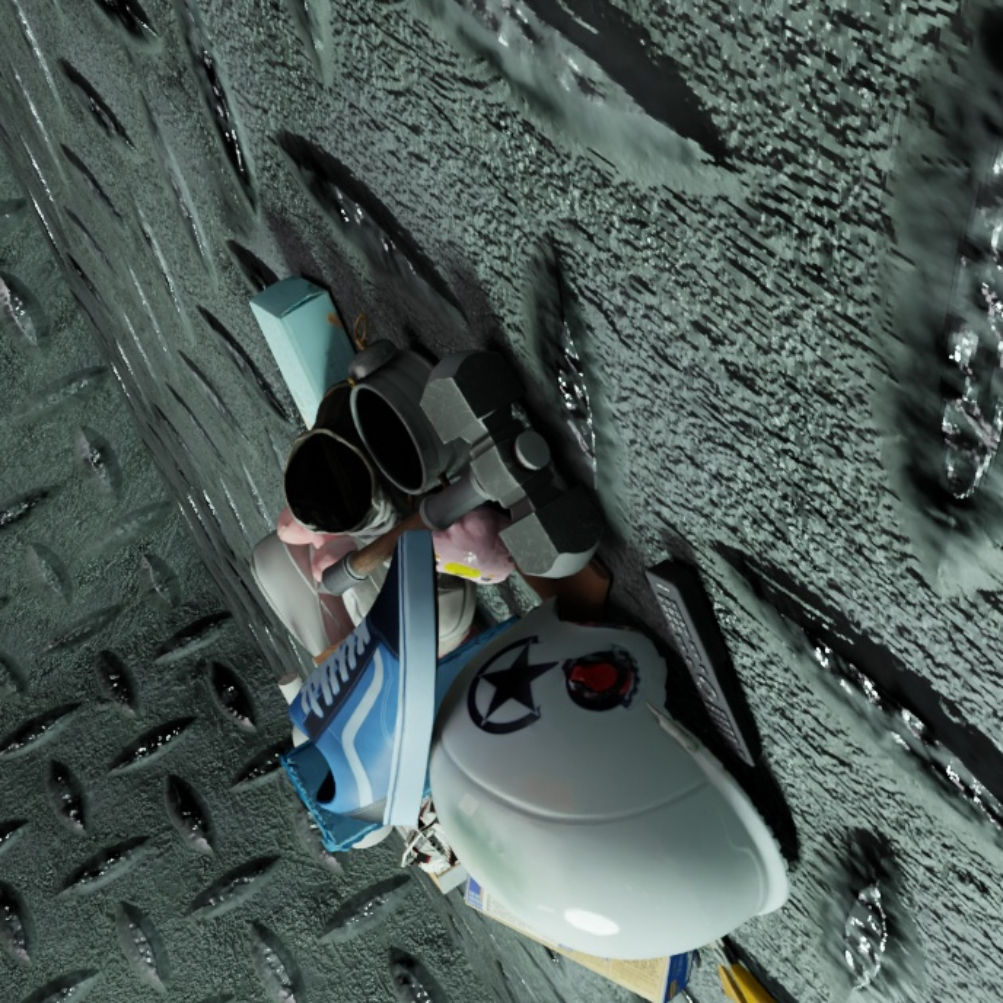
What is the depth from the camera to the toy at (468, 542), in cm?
99.3
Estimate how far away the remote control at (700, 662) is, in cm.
76.7
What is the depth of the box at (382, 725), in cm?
107.6
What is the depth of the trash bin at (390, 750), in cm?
132.6
